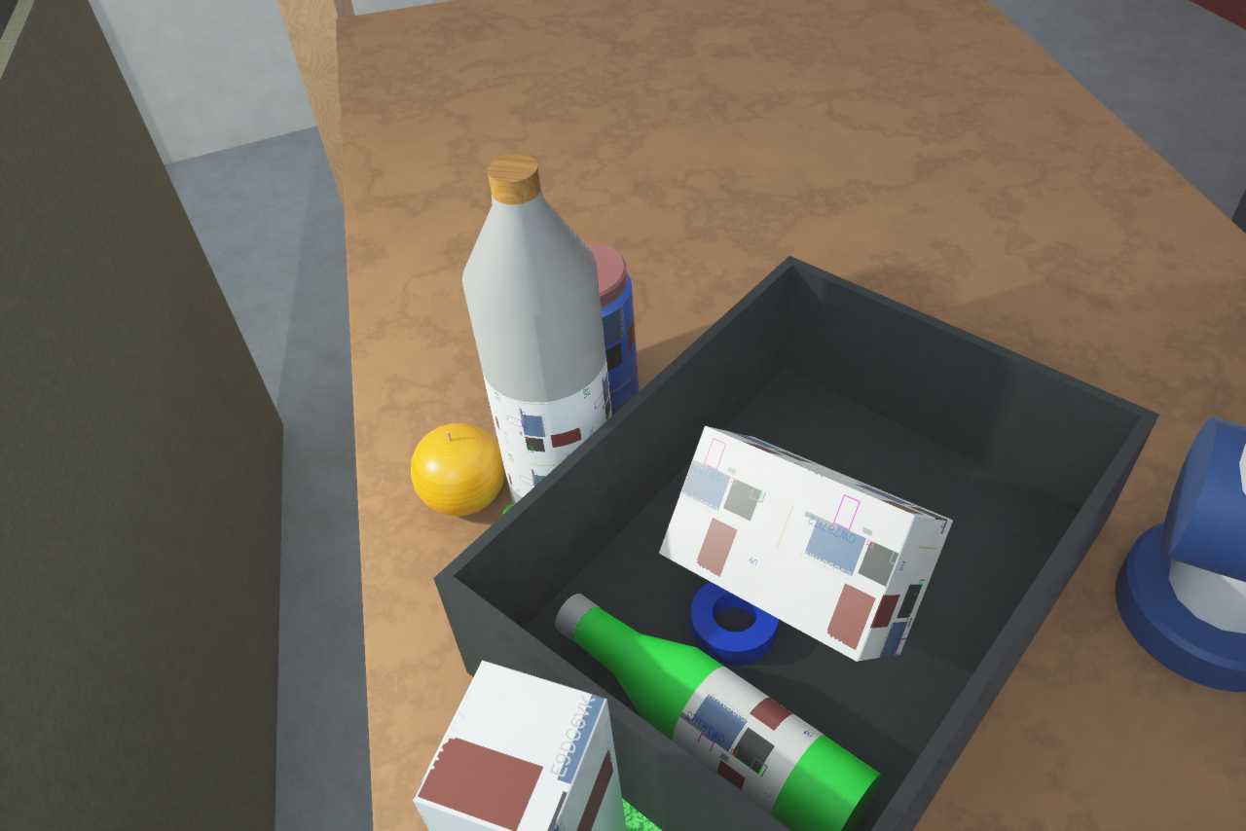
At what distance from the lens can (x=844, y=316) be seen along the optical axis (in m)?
0.808

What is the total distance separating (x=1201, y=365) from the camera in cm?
87.2

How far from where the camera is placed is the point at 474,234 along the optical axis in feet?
3.502

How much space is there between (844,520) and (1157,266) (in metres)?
0.558

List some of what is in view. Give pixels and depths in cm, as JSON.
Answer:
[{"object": "bottle", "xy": [728, 724], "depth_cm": 60.6}]

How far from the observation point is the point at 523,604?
71.2cm

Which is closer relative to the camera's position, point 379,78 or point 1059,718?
point 1059,718

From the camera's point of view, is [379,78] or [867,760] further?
[379,78]

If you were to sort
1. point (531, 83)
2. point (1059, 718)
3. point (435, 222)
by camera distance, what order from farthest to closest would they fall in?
point (531, 83) → point (435, 222) → point (1059, 718)

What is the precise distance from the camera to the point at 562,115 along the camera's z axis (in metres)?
1.225

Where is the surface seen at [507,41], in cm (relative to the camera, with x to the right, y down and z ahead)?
(-15.9, -51.6, 136.8)

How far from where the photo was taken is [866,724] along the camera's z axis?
662 millimetres

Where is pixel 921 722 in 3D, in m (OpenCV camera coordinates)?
(0.199, 0.205, 0.661)

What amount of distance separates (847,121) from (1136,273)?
1.252 feet

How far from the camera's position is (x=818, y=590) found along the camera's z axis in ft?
2.045

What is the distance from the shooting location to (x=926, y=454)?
0.817 meters

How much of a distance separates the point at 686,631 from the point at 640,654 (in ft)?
0.251

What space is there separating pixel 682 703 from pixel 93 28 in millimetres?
1290
